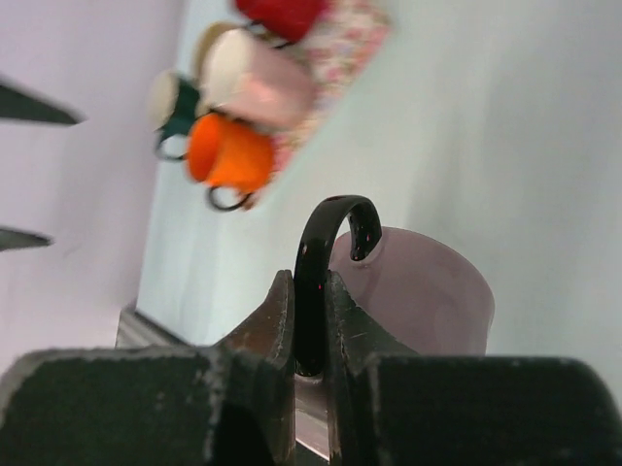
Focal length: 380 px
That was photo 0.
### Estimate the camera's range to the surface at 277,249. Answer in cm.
About 48.5 cm.

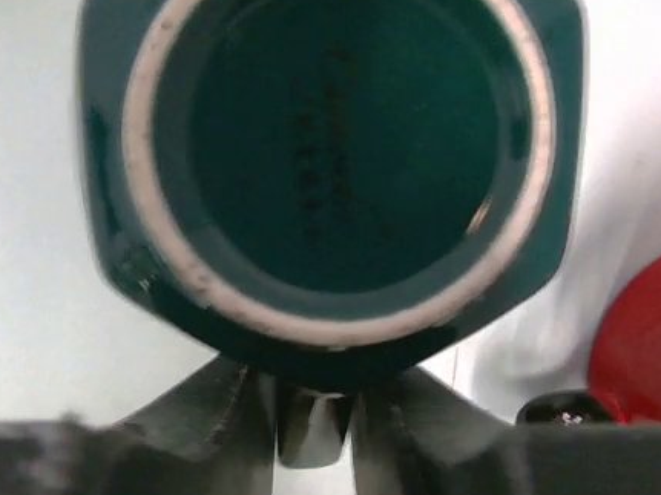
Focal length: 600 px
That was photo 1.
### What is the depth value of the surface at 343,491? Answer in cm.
About 19.7 cm.

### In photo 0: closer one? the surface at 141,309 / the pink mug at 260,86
The pink mug at 260,86.

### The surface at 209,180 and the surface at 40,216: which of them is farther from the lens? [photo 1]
The surface at 40,216.

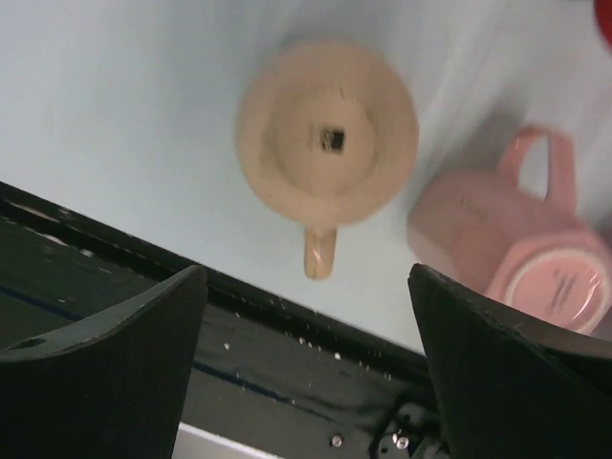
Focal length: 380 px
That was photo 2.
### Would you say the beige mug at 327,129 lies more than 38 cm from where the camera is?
No.

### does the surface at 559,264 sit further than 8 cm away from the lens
Yes.

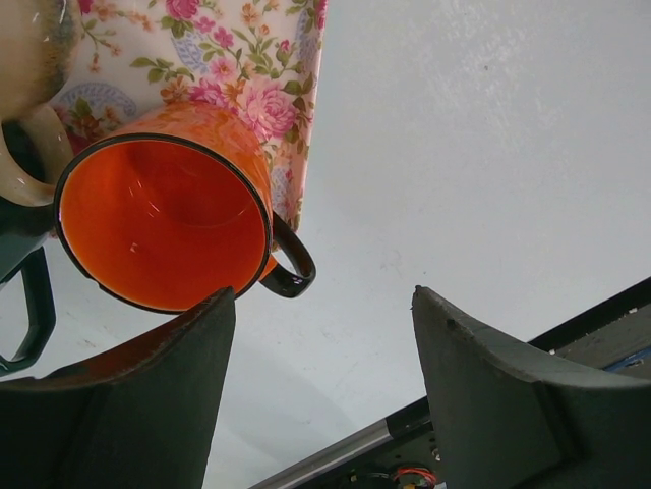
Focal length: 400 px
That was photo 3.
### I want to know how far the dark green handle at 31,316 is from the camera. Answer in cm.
About 21.8 cm.

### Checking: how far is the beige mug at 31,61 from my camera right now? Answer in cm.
About 15.2 cm.

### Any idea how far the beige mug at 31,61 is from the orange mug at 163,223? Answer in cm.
About 10.4 cm.

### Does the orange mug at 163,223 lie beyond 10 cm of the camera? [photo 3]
Yes.

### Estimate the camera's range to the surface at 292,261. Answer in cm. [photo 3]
About 23.3 cm.

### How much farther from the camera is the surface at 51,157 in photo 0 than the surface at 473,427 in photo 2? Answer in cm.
60.6 cm.

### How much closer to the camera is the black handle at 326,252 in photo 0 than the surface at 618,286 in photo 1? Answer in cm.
6.7 cm.

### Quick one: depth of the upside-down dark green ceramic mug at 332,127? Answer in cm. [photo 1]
About 7.7 cm.

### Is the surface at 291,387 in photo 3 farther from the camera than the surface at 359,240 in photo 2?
Yes.

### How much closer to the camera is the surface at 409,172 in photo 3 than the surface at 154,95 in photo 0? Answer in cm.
27.5 cm.

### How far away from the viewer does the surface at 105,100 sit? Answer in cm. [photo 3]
About 21.9 cm.

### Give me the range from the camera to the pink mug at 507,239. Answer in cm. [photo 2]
About 17.0 cm.

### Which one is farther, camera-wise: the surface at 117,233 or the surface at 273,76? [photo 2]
The surface at 117,233.

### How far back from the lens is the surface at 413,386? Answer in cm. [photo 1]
About 9.2 cm.

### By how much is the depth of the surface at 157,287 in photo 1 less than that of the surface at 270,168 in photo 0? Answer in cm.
43.0 cm.

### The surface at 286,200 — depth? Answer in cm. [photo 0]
About 48.3 cm.

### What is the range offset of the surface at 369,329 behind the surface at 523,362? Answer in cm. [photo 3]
About 25.1 cm.

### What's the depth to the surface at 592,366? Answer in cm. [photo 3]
About 37.6 cm.

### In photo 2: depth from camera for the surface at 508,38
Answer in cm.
About 23.6 cm.

